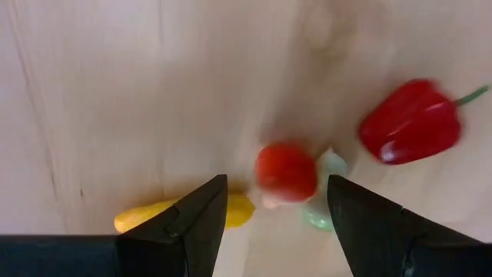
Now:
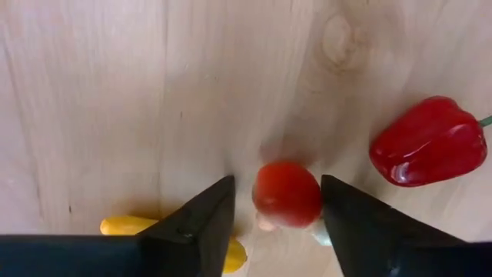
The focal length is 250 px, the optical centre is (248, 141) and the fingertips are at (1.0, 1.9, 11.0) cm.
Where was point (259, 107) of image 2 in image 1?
[252, 94]
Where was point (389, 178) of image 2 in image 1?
[377, 157]
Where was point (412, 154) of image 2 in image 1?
[395, 133]
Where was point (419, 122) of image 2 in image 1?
[401, 104]
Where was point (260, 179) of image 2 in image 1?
[260, 161]
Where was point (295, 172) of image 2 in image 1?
[292, 153]
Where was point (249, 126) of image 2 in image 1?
[244, 112]
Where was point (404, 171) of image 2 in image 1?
[390, 150]
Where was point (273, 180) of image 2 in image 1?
[271, 161]
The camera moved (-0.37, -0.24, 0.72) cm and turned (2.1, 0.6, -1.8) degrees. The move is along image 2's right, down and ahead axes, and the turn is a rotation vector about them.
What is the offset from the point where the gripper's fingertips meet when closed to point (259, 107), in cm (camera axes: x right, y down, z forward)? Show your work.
In image 1: (252, 94)
Lens distortion: small
With the camera's turn undone = (252, 94) rotated by (-2.1, -0.6, 1.8) degrees = (251, 104)
Shift in x = 251 - 259 = -8 px, too small to triangulate
Depth ≈ 9.4 cm
Right of the camera = (x - centre x) × depth / focal length = (259 - 248) × 9.4 / 250 = 0.4 cm
Down from the camera = (y - centre y) × depth / focal length = (107 - 141) × 9.4 / 250 = -1.3 cm
Offset = (right, down, depth) - fingertips = (0.4, -1.3, 9.4) - (1.0, 1.9, 11.0) = (-0.6, -3.2, -1.6) cm
Between the fingers? no
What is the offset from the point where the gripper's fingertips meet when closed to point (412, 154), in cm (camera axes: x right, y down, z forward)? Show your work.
In image 1: (395, 133)
Lens distortion: small
With the camera's turn undone = (395, 133) rotated by (-2.1, -0.6, 1.8) degrees = (392, 147)
Shift in x = 392 - 412 = -20 px
Pixels from centre = 392 - 248 = 144 px
Depth = (focal length × move right - pixels from centre × move ahead) / shift = (250 × (-0.37) - 144 × 0.72) / (-20) = (-92.5 - 103.68) / (-20) = -196.18 / (-20) = 9.8 cm
Right of the camera = (x - centre x) × depth / focal length = (412 - 248) × 9.8 / 250 = 6.4 cm
Down from the camera = (y - centre y) × depth / focal length = (154 - 141) × 9.8 / 250 = 0.5 cm
Offset = (right, down, depth) - fingertips = (6.4, 0.5, 9.8) - (1.0, 1.9, 11.0) = (5.4, -1.4, -1.2) cm
Between the fingers? no
